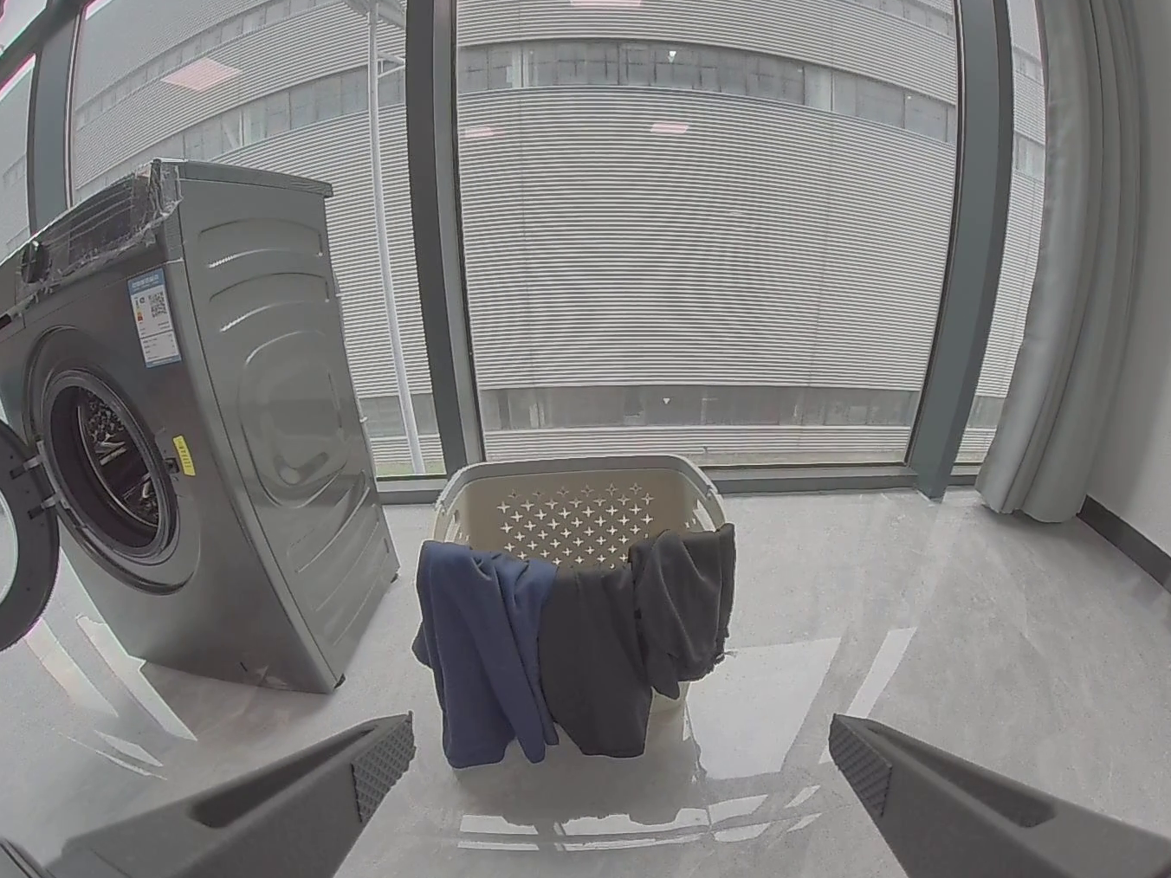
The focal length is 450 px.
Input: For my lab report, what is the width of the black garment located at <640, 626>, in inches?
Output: 8.9 in, roughly.
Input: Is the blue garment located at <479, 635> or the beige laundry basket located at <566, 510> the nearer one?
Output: The blue garment is nearer.
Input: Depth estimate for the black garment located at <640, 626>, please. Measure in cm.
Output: It's about 52.1 cm away.
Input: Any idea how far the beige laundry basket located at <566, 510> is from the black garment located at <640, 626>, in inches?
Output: I get 11.6 in.
